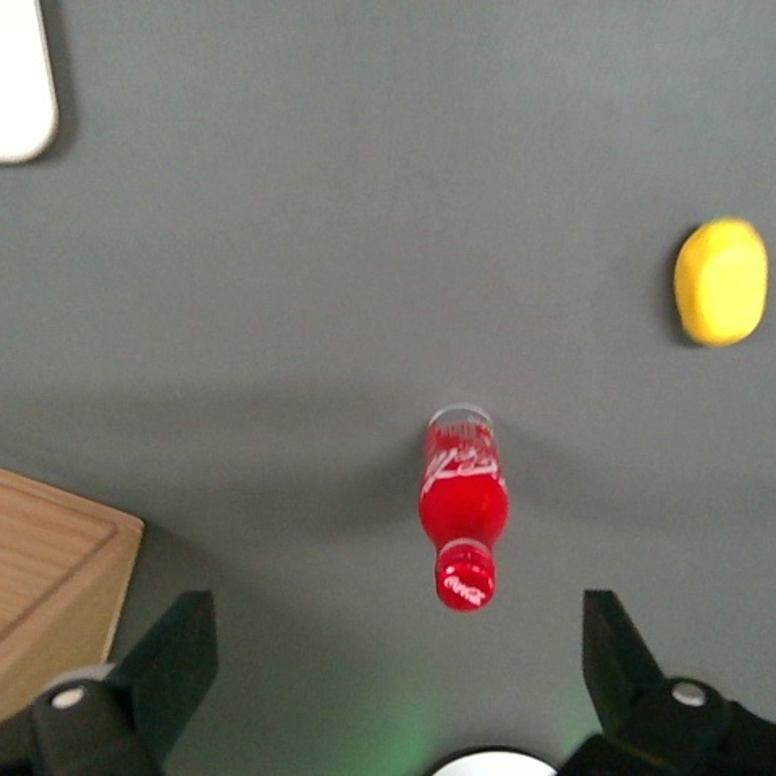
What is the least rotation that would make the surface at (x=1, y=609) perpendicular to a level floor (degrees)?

0

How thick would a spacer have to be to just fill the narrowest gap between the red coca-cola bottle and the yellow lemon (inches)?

5.6

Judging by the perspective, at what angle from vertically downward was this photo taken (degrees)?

17

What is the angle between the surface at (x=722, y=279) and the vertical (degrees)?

83

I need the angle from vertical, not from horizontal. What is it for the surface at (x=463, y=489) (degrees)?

20

